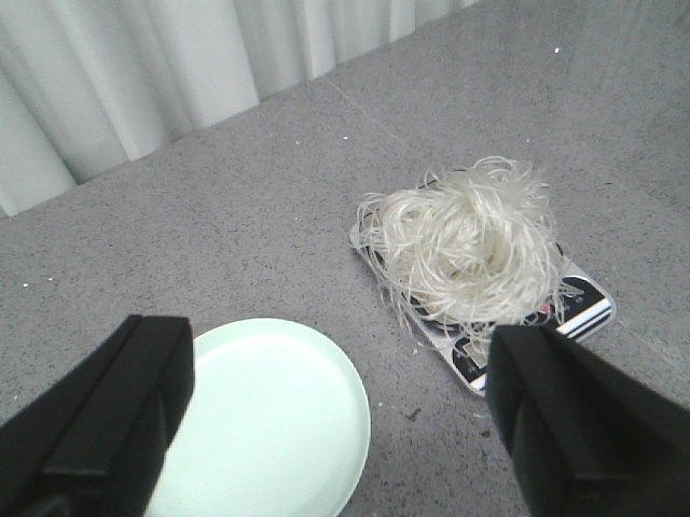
Operator: What's the as-the-crow-flies distance from pixel (378, 429) to pixel (29, 23)? Report lengths in mm. Digits only.
Robot: 503
Operator: Is pixel (387, 110) less than 300 millimeters away from where the picture was taken? Yes or no?
Robot: no
Operator: I need to know: is pixel (28, 166) nearer the camera than pixel (122, 464) is? Yes or no?
Robot: no
Operator: Please compare pixel (378, 429) and pixel (549, 45) and say which is nearer to the camera.
Robot: pixel (378, 429)
Operator: If you measured from the camera, would pixel (29, 23) or pixel (425, 82) be closer?
Robot: pixel (29, 23)
Operator: I'm wondering how far pixel (549, 45) is from pixel (425, 82). Report lengths in mm. Digits only.
Robot: 185
Operator: how far apart pixel (28, 166) and pixel (122, 464)
Report lengths in mm. Digits only.
Robot: 615
